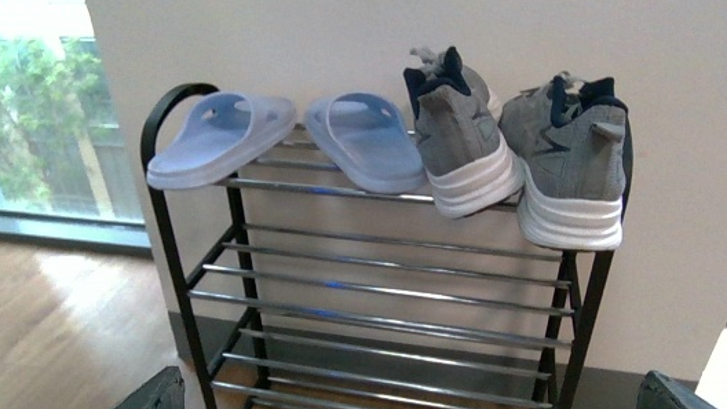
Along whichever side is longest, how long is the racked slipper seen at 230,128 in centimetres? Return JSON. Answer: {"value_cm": 16.3}
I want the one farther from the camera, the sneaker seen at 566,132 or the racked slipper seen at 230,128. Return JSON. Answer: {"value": "racked slipper"}
